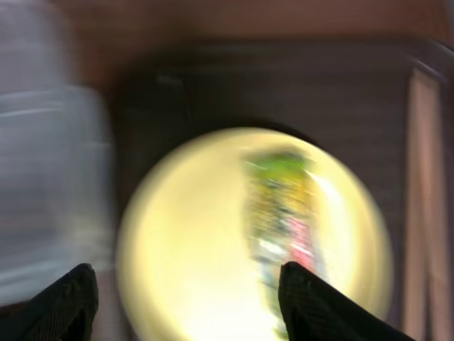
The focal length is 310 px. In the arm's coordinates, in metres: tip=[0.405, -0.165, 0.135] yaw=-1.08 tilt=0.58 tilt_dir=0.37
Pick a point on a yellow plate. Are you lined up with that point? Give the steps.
Yellow plate: at (192, 247)
Spot straight below the gripper: (168, 237)
Error right in the picture: about 0.018 m
Error up in the picture: about -0.007 m
Picture right, in the arm's axes = (cos(yaw), sin(yaw)) = (cos(-1.08), sin(-1.08)) = (0.471, -0.882)
Picture up, in the arm's axes = (-sin(yaw), cos(yaw)) = (0.882, 0.471)
Move = error right * picture right + error up * picture up = 0.018 * (0.471, -0.882) + (-0.007) * (0.882, 0.471) = (0.002, -0.019) m
New position = tip + move = (0.405, -0.165) + (0.002, -0.019) = (0.407, -0.184) m
Length of the move = sqrt(0.002^2 + (-0.019)^2) = 0.019 m
Lined up (within 0.02 m)? 0.019 < 0.02, so yes
